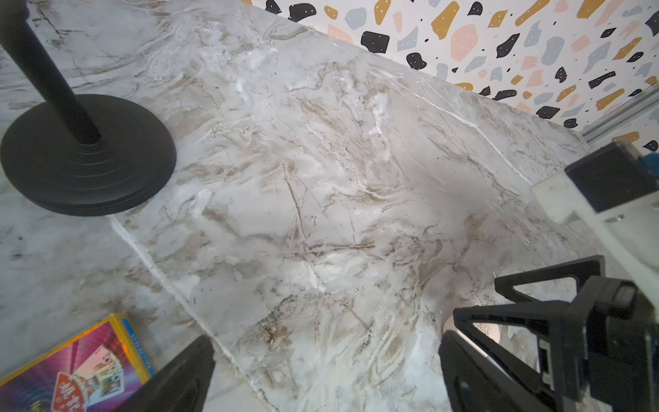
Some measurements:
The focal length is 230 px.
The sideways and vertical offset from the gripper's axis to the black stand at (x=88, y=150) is twenty centimetres left and five centimetres up.
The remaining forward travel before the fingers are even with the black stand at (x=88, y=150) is fourteen centimetres.
